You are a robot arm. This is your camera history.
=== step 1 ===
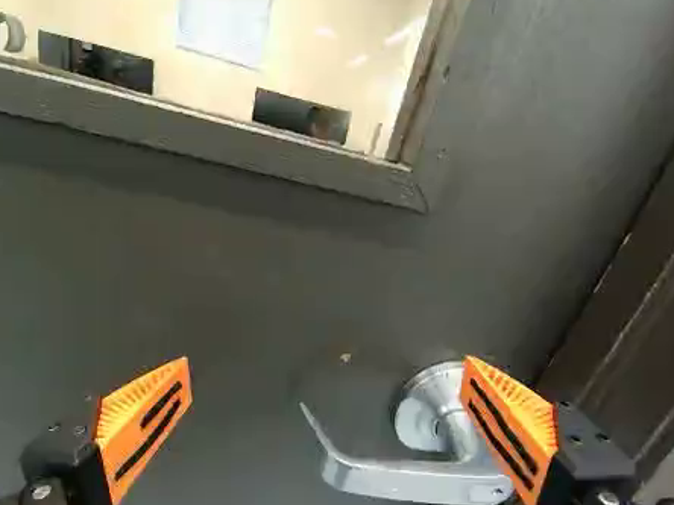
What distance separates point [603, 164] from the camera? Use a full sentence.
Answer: The distance from the camera to point [603, 164] is 230 millimeters.
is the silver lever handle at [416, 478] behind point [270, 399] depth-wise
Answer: No.
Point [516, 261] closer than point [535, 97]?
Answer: No.
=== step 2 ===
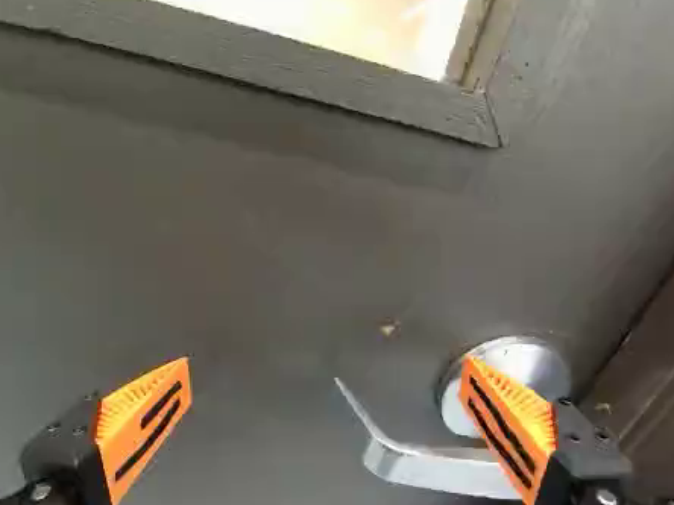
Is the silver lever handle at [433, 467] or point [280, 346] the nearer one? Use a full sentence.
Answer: From the camera's viewpoint, the closer of the silver lever handle at [433, 467] and point [280, 346] is the silver lever handle at [433, 467].
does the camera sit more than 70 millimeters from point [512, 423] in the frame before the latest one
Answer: Yes.
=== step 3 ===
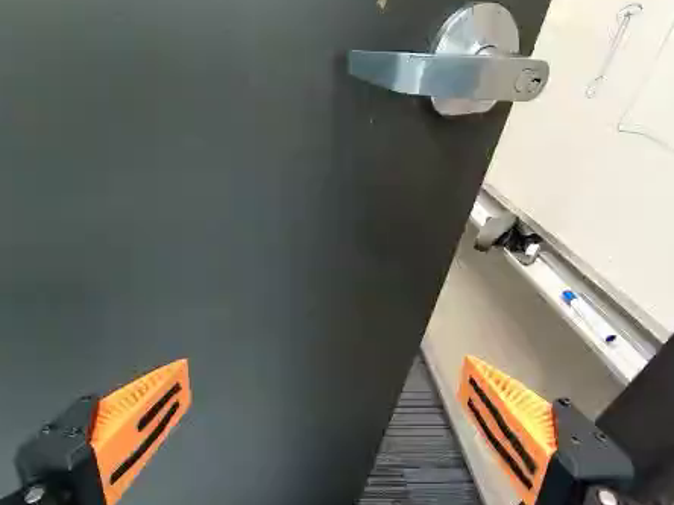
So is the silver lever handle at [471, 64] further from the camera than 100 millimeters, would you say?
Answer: Yes.
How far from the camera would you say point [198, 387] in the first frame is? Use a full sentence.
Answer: The depth of point [198, 387] in the first frame is 243 millimeters.
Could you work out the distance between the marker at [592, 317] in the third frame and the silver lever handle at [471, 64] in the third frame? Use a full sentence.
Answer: A string stretched from the marker at [592, 317] in the third frame to the silver lever handle at [471, 64] in the third frame would measure 570 millimeters.
